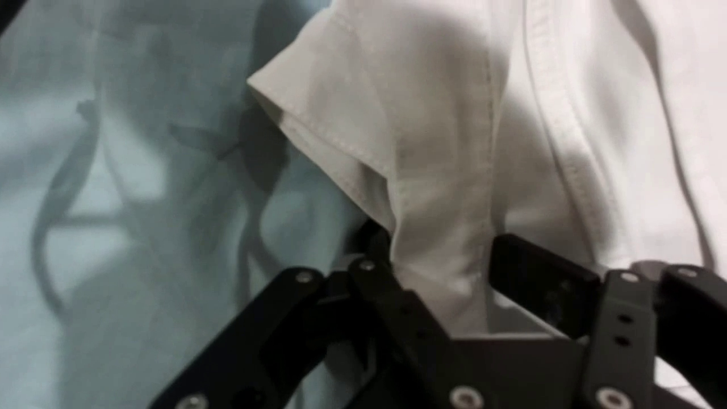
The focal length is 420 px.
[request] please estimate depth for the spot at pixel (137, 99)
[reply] Looks like 19.9 cm.
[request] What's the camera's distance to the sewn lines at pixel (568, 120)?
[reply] It's roughly 14.5 cm from the lens.
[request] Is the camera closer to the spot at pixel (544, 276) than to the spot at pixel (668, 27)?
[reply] Yes
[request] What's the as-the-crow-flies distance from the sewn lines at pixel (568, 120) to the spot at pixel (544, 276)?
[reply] I get 5.6 cm.
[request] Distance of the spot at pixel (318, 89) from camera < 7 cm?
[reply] No
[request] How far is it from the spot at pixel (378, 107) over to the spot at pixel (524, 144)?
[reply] Around 5.3 cm, point to point.
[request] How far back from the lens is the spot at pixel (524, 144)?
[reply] 14.8 cm or so.
